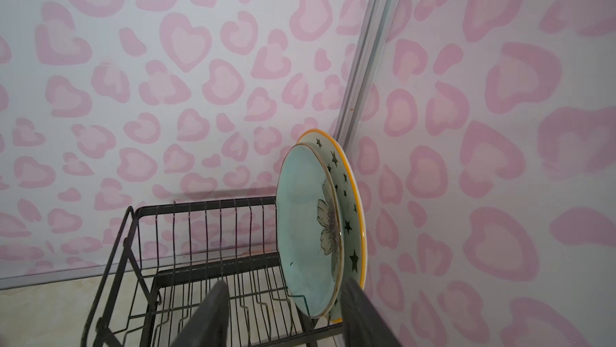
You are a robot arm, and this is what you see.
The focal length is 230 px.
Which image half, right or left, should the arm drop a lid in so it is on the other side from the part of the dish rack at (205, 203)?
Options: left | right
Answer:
right
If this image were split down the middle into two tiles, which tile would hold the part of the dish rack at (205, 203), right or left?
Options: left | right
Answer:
left
